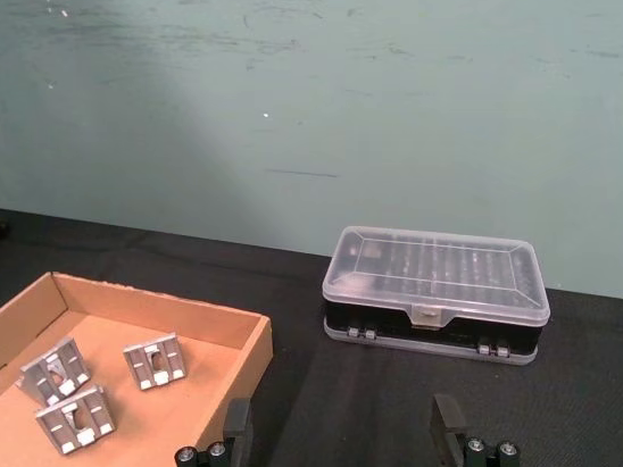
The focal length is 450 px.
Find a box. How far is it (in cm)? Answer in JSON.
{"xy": [457, 295], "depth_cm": 31.5}
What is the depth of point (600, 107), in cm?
51.6
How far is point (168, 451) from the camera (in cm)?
28.1
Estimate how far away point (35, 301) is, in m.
0.36
